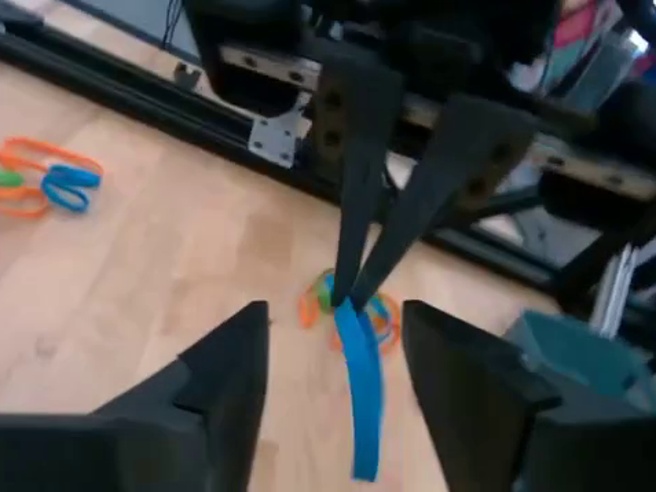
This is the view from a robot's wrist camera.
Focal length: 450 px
* **the point at (259, 456) camera depth:** 261 millimeters
* **the point at (391, 445) camera depth:** 314 millimeters
* **the point at (289, 340) camera depth:** 335 millimeters
* **the point at (472, 112) camera depth:** 140 millimeters
